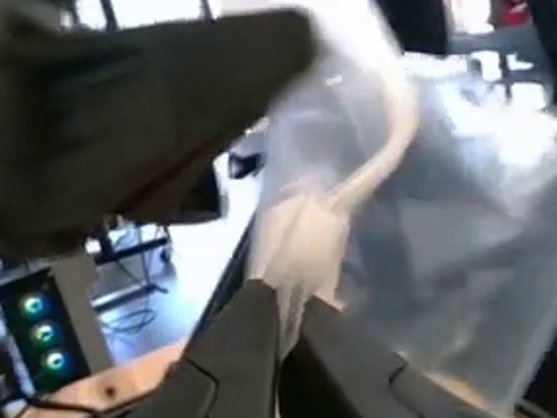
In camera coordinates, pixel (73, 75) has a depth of 5.8 inches.
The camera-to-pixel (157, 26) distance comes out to 5.7 inches.
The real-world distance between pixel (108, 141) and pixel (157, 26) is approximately 1.1 inches.
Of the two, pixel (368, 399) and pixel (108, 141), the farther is pixel (108, 141).
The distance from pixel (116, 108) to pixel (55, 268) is 82.0 inches.
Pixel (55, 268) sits 82.2 inches from the camera.
